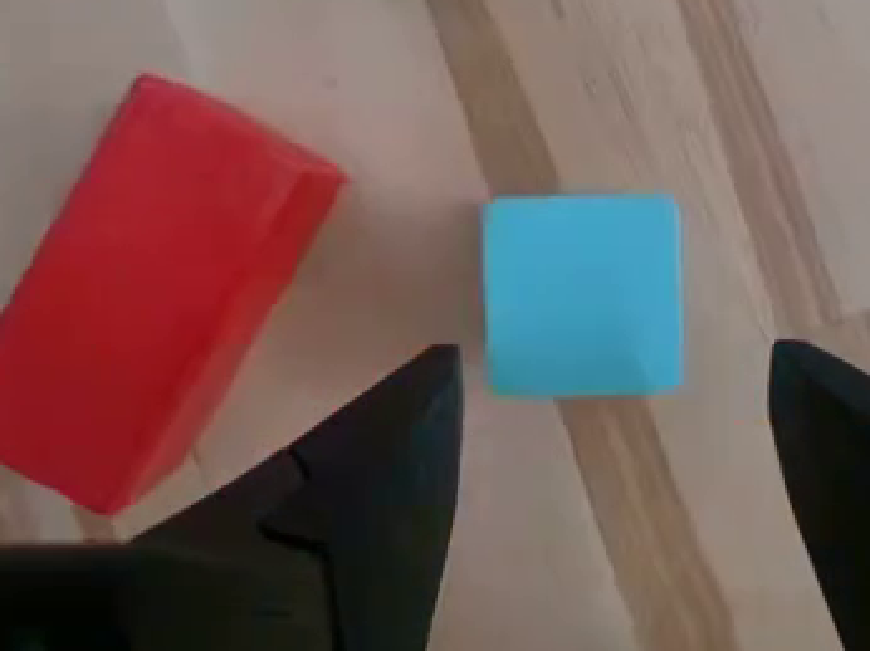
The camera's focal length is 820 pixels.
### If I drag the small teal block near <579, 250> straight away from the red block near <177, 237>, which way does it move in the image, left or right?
right

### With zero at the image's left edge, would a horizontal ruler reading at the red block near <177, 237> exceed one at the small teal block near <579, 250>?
no

